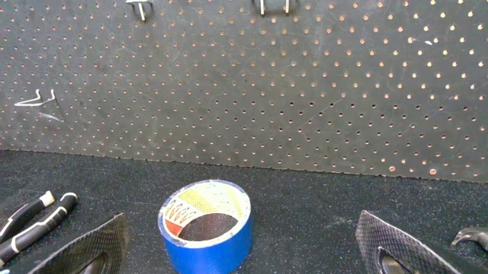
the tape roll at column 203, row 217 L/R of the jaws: Left.
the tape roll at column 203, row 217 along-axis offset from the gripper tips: 5.8 in.
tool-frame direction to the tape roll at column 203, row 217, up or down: Down.
